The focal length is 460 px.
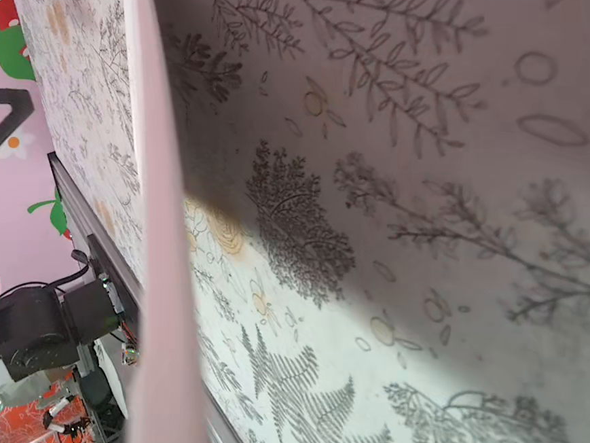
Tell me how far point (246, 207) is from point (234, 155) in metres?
0.022

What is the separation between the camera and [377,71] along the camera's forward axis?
0.112 metres

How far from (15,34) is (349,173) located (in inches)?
27.54

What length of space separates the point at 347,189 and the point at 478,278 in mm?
39

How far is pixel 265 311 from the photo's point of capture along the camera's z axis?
0.216 metres

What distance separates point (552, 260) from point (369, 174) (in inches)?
1.69

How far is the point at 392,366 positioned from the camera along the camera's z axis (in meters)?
0.158

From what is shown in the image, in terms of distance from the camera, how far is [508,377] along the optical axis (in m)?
0.124

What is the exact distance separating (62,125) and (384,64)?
1.587 ft

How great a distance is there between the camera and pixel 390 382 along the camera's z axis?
6.39 inches

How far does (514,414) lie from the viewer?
126 millimetres

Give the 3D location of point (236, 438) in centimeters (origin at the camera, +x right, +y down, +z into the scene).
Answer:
(-4.7, 14.9, 35.1)

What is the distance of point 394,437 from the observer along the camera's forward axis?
0.171 m

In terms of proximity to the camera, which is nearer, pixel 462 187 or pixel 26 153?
pixel 462 187

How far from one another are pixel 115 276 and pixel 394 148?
1.454 feet

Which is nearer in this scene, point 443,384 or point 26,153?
point 443,384

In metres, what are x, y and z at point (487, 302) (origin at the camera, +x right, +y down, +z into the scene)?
(0.039, 0.016, 0.119)

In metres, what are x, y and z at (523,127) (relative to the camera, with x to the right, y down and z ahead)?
(0.038, -0.016, 0.095)

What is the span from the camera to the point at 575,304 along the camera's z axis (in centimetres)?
10.2

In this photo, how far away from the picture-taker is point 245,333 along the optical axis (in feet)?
0.813

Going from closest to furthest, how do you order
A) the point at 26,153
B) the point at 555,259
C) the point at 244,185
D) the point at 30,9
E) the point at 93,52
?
the point at 555,259, the point at 244,185, the point at 93,52, the point at 30,9, the point at 26,153

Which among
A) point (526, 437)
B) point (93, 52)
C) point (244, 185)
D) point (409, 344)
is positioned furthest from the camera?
point (93, 52)

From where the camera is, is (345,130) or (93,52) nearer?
(345,130)
